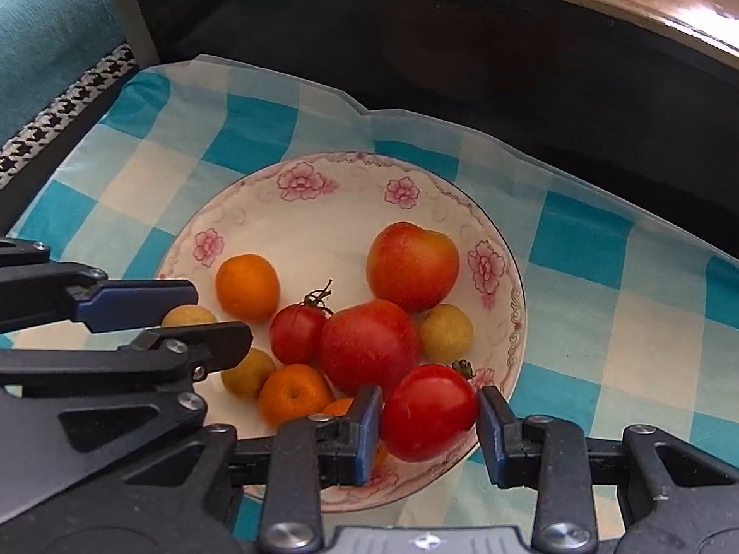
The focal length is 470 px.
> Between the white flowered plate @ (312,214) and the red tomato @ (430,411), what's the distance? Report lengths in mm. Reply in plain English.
The distance of the white flowered plate @ (312,214) from the red tomato @ (430,411) is about 161 mm.
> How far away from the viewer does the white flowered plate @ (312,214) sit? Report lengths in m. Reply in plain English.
The distance from the camera to the white flowered plate @ (312,214) is 0.258 m.
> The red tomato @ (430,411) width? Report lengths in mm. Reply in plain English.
A grasp on the red tomato @ (430,411) requires a jaw opening of about 32 mm.
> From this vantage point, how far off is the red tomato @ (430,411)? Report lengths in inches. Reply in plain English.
The red tomato @ (430,411) appears at a camera distance of 5.3 in.
